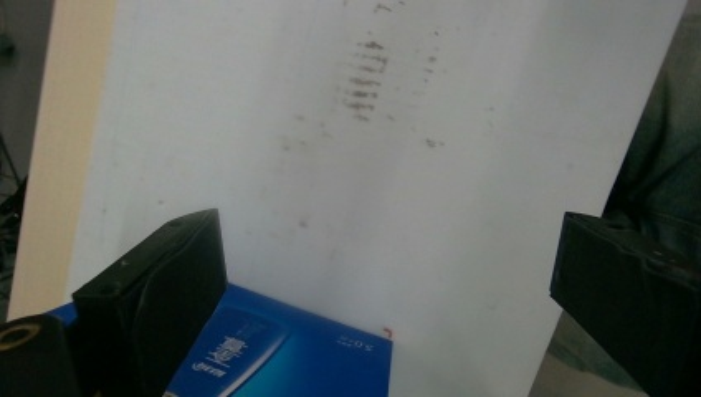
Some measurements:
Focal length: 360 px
<question>For the log: distance between the spot at (45, 136) and the spot at (169, 27)? (Unit: metres) Answer in JSON.</question>
<answer>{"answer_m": 0.186}</answer>
<question>How much distance separates the camera from the spot at (45, 136)? (Unit: metres) Answer in JSON.</question>
<answer>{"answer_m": 0.387}</answer>
<question>Estimate the camera's range to the spot at (318, 308). (Unit: metres) Answer in JSON.</question>
<answer>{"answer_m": 0.361}</answer>
<question>Determine whether the spot at (42, 280) is positioned farther from the camera than the spot at (253, 23). Answer in JSON.</question>
<answer>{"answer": true}</answer>
<question>please estimate depth for the spot at (101, 255)
(Unit: metres) Answer in JSON.</question>
<answer>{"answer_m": 0.391}</answer>
<question>Can you tell how far the spot at (374, 239) is from the camera? (Unit: metres) Answer in JSON.</question>
<answer>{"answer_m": 0.346}</answer>
